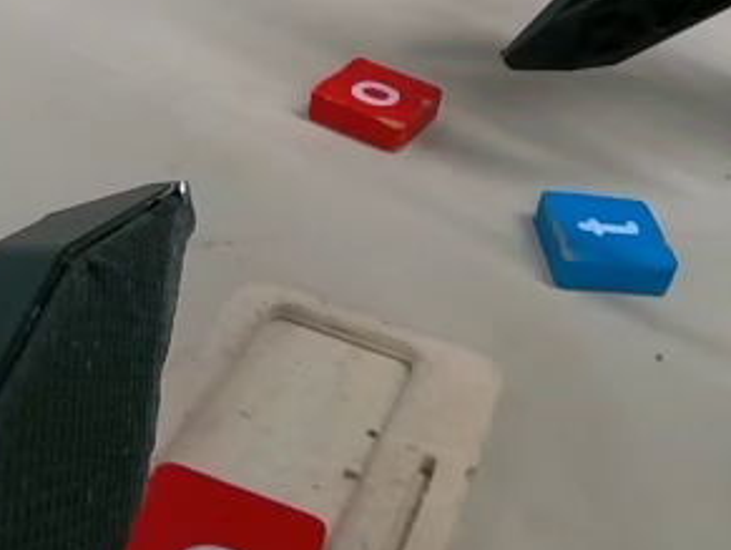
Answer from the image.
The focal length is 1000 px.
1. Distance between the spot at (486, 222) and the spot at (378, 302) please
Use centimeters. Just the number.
4.7
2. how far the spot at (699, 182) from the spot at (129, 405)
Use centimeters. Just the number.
24.8
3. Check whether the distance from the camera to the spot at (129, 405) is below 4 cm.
no
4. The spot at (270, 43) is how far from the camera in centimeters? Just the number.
32.1
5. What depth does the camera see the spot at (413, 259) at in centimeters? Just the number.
24.3
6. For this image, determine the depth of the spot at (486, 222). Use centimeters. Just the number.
26.1
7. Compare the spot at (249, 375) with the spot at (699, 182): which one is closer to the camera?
spot at (249, 375)
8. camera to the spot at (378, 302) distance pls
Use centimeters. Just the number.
22.9
